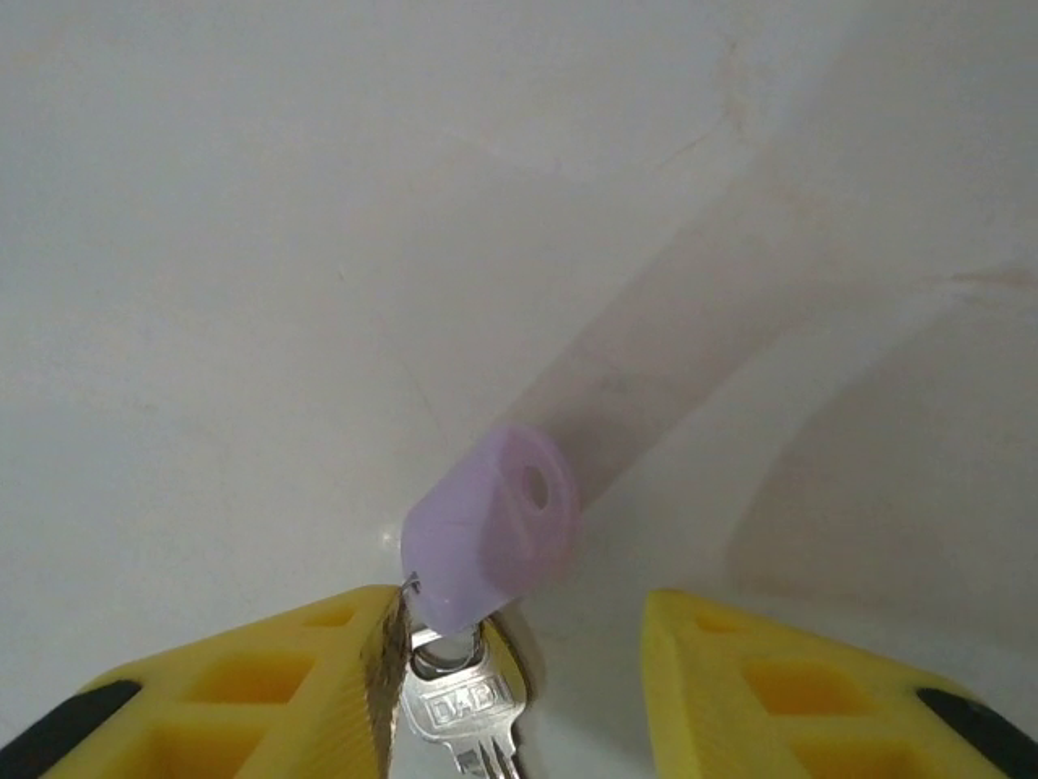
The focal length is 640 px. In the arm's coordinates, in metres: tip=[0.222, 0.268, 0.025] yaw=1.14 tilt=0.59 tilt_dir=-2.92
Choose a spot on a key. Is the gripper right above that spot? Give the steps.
Key: pixel (467, 701)
Going straight down, the gripper lands at: (554, 590)
Error right in the image ≈ -0.016 m
Error up in the image ≈ -0.022 m
Image right, in the arm's axes = (cos(yaw), sin(yaw)) = (cos(1.14), sin(1.14)) = (0.418, 0.909)
Image up, in the arm's axes = (-sin(yaw), cos(yaw)) = (-0.909, 0.418)
Move = error right * image right + error up * image up = -0.016 * (0.418, 0.909) + (-0.022) * (-0.909, 0.418) = (0.013, -0.024) m
Target = tip + move = (0.222, 0.268) + (0.013, -0.024) = (0.235, 0.244) m
Length of the move = sqrt(0.013^2 + (-0.024)^2) = 0.027 m
Lined up (within 0.02 m)? 0.027 >= 0.02, so no
